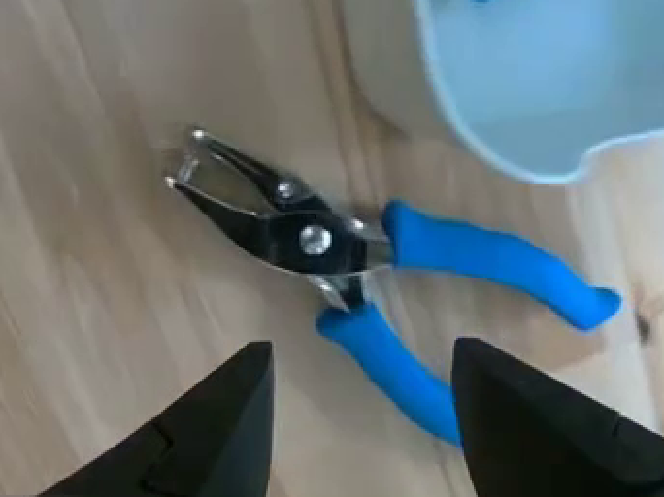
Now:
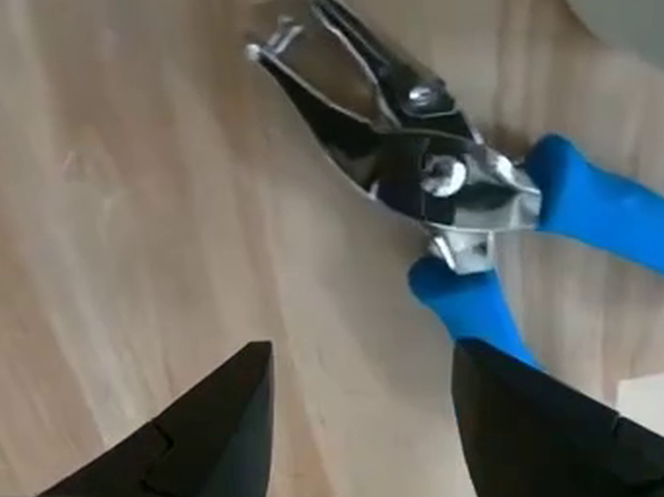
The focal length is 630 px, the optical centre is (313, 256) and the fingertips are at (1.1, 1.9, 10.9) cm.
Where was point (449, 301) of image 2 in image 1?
[348, 333]
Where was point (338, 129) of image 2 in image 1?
[236, 223]
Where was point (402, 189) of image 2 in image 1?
[291, 255]
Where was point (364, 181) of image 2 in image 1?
[264, 256]
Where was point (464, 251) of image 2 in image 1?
[345, 291]
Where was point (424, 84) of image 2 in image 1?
[285, 181]
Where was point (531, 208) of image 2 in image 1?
[383, 251]
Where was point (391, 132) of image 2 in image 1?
[273, 217]
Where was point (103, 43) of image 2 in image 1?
[72, 195]
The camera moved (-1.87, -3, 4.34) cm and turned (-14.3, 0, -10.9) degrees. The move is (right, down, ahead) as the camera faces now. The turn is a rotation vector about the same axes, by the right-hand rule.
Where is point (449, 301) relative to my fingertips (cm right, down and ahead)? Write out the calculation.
Match in image 1: (348, 333)
Lens distortion: small
Without the rotation = (348, 333) rotated by (14.3, 0, 10.9) degrees = (348, 181)
Parallax in y = 181 - 301 = -120 px
Pixels from centre = 181 - 256 = -75 px
Depth = (focal length * move down - pixels from centre * move ahead) / parallax = (630 * (-3) - (-75) * 4.34) / (-120) = (-1890 - (-325.5)) / (-120) = -1564.5 / (-120) = 13.0 cm
Right of the camera = (x - centre x) * depth / focal length = (449 - 313) * 13.0 / 630 = 2.8 cm
Down from the camera = (y - centre y) * depth / focal length = (301 - 256) * 13.0 / 630 = 0.9 cm
From the fingertips = (right, down, depth) - fingertips = (2.8, 0.9, 13.0) - (1.1, 1.9, 10.9) = (1.7, -1.0, 2.1) cm
Between the fingers? no
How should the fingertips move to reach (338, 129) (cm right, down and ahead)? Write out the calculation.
Match in image 1: (236, 223)
Lens distortion: small
Without the rotation = (236, 223) rotated by (14.3, 0, 10.9) degrees = (256, 46)
Parallax in y = 46 - 129 = -83 px
Pixels from centre = 46 - 256 = -210 px
Depth = (focal length * move down - pixels from centre * move ahead) / parallax = (630 * (-3) - (-210) * 4.34) / (-83) = (-1890 - (-911.4)) / (-83) = -978.6 / (-83) = 11.8 cm
Right of the camera = (x - centre x) * depth / focal length = (338 - 313) * 11.8 / 630 = 0.5 cm
Down from the camera = (y - centre y) * depth / focal length = (129 - 256) * 11.8 / 630 = -2.4 cm
From the fingertips = (right, down, depth) - fingertips = (0.5, -2.4, 11.8) - (1.1, 1.9, 10.9) = (-0.6, -4.3, 0.9) cm
Between the fingers? no
